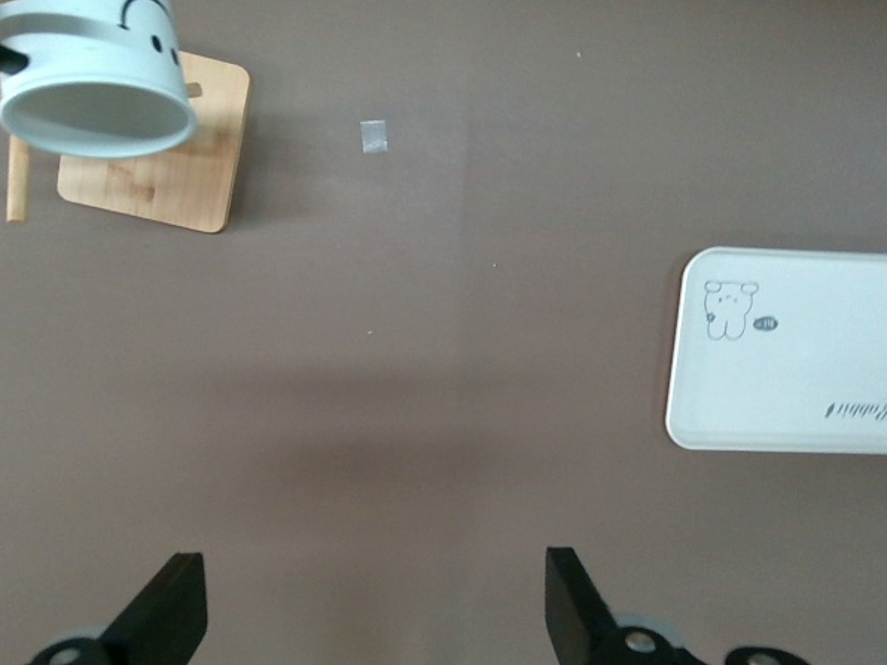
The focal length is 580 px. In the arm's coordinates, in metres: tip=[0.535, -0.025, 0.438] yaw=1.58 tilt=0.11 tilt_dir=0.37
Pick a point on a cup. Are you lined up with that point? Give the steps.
Cup: at (75, 48)
Spot straight below the gripper: (389, 325)
Offset right in the image ≈ -0.139 m
Offset up in the image ≈ 0.181 m
Image right, in the arm's axes = (cos(yaw), sin(yaw)) = (cos(1.58), sin(1.58)) = (-0.009, 1.000)
Image up, in the arm's axes = (-sin(yaw), cos(yaw)) = (-1.000, -0.009)
Move = offset right × image right + offset up × image up = -0.139 × (-0.009, 1.000) + 0.181 × (-1.000, -0.009) = (-0.180, -0.141) m
New position = tip + move = (0.535, -0.025) + (-0.180, -0.141) = (0.355, -0.166) m
Distance to move = √((-0.180)² + (-0.141)²) = 0.229 m
Lined up (within 0.02 m)? 0.229 ≥ 0.02, so no
